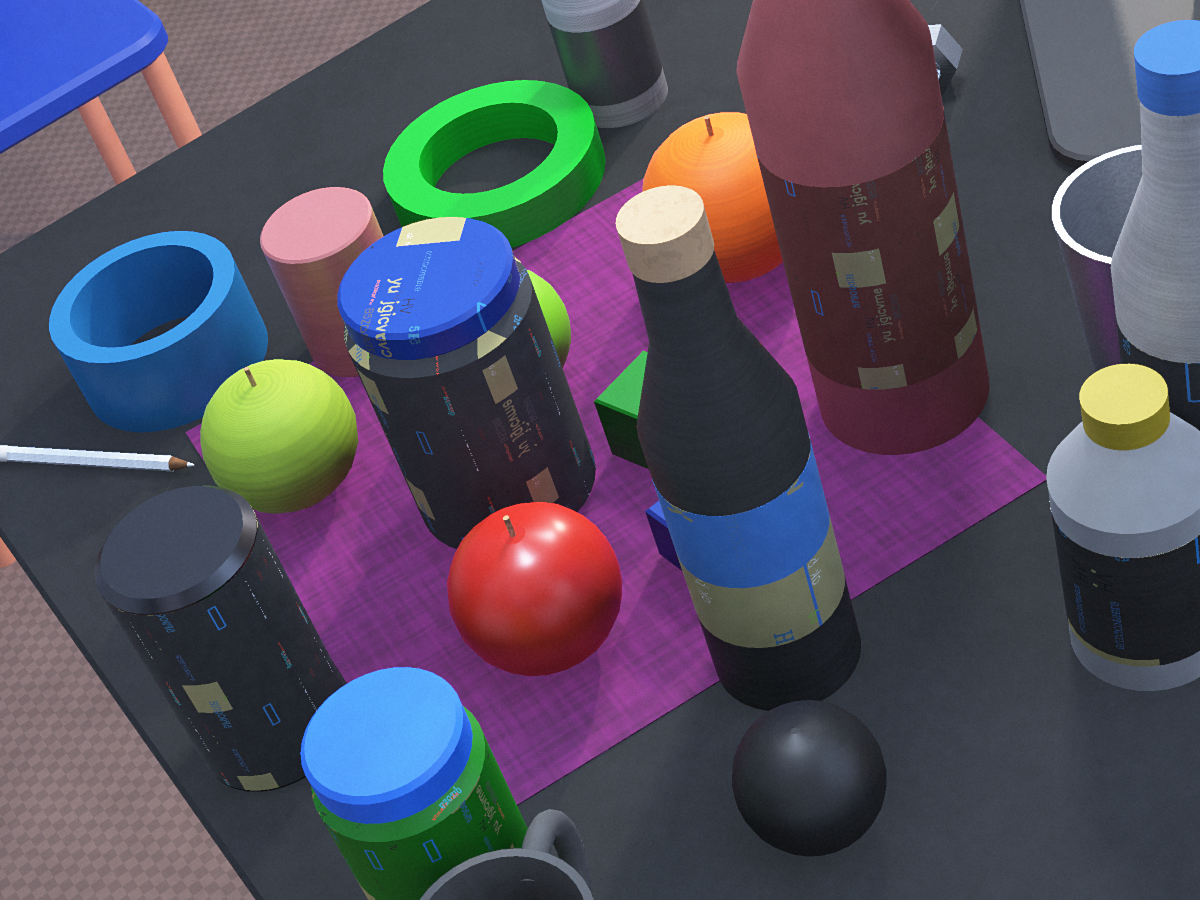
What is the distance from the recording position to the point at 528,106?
1.151 meters

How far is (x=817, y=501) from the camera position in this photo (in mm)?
795

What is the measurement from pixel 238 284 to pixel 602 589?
0.309 metres

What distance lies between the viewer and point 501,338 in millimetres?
874

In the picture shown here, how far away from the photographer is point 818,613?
0.820 m

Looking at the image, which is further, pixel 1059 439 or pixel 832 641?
pixel 1059 439

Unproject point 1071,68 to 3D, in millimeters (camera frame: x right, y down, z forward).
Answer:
(237, -191, 1080)

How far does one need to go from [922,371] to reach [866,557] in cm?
8.1

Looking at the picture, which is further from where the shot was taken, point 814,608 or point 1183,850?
point 814,608

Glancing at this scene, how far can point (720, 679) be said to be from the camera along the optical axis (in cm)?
86.5

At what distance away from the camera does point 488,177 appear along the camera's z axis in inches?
45.45

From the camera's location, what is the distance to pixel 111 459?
1.054 m

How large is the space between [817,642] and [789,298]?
0.801 ft

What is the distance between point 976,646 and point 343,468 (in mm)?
305

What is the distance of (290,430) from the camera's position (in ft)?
3.146

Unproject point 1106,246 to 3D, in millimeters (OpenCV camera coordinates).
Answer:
(210, -84, 893)

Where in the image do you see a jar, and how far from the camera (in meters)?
(463, 374), 0.872 meters

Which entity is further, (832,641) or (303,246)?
(303,246)
